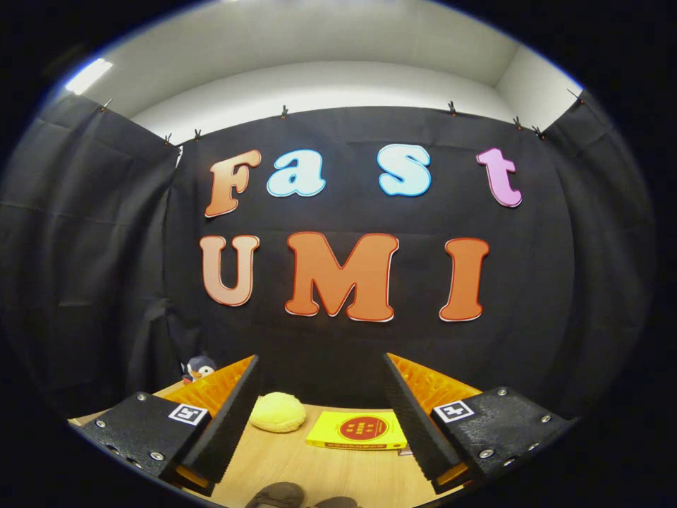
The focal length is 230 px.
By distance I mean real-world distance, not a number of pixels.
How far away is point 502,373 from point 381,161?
1022 millimetres

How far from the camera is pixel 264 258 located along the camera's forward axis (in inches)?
33.40

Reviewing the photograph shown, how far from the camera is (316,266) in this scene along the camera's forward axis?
2.594ft

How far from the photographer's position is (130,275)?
78.1 centimetres

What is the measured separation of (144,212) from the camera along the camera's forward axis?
89.8cm

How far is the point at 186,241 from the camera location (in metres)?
0.987

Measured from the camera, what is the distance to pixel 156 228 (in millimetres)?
969

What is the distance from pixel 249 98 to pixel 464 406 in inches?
64.31

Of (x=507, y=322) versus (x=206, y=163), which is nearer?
(x=507, y=322)

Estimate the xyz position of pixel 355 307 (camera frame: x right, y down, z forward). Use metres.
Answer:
(0.059, 0.204, 0.747)

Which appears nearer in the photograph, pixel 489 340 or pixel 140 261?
pixel 489 340

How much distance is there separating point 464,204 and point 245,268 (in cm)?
86.1

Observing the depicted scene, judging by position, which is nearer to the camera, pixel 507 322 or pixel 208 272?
pixel 507 322

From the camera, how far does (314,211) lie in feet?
2.678

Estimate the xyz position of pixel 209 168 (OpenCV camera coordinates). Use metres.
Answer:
(-0.662, -0.525, 1.000)

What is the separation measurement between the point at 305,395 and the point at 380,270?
635 mm

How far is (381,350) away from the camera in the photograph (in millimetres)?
712

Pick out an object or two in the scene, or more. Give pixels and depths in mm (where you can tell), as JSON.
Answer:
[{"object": "small plush toy", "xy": [198, 367], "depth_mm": 538}, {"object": "tabletop", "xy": [288, 466]}, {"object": "shoes", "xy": [278, 495]}, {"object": "flat box", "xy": [357, 430], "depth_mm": 433}]
